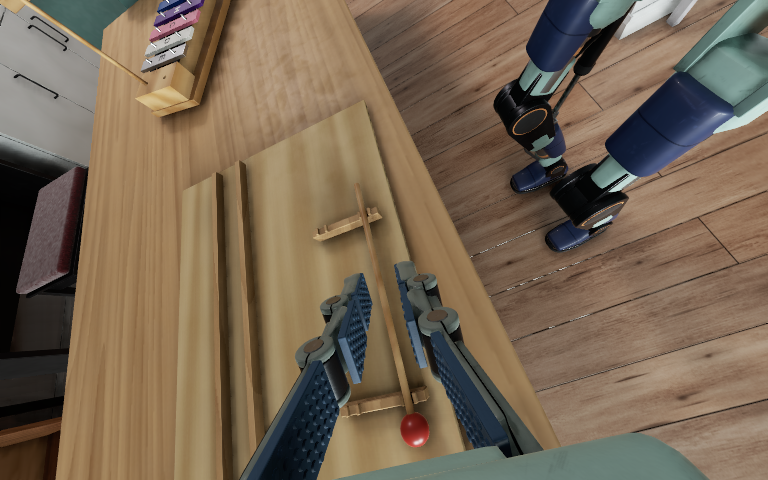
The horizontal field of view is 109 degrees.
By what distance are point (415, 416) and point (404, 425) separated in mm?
10

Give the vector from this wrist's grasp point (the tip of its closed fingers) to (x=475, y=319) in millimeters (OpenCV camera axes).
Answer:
(79, 33, 67)

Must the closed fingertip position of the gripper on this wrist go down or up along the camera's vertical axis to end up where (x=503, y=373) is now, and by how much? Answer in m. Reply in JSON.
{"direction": "down", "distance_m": 0.071}

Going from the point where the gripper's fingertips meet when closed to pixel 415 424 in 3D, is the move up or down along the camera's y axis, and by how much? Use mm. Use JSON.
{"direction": "down", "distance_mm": 98}

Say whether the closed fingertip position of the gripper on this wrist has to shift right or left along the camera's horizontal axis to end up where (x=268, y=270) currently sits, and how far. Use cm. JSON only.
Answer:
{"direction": "left", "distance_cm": 13.1}

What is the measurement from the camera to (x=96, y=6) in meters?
0.906

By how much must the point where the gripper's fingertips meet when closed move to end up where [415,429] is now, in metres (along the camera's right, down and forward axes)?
(0.023, 0.101, 0.030)

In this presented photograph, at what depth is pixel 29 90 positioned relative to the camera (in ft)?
5.240

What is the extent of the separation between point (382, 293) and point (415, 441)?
4.28 inches

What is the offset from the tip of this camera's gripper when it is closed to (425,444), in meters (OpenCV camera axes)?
(0.033, 0.125, 0.048)

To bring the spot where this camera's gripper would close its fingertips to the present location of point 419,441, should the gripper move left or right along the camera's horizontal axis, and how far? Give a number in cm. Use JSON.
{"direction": "right", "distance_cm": 2.6}

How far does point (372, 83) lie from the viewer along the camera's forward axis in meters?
0.346

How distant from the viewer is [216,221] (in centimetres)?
34.5

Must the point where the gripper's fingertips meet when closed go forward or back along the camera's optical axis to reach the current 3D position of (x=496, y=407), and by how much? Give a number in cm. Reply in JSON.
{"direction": "back", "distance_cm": 10.2}

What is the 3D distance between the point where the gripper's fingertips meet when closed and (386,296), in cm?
7.5

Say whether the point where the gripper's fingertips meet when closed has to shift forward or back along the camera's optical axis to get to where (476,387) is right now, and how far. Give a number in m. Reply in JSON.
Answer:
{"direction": "back", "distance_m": 0.095}

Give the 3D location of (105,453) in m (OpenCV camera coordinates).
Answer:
(-0.337, 0.258, 0.331)

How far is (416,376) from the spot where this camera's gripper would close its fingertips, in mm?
106

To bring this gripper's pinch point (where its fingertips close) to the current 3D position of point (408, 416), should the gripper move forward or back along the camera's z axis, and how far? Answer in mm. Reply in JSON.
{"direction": "forward", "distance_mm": 38}
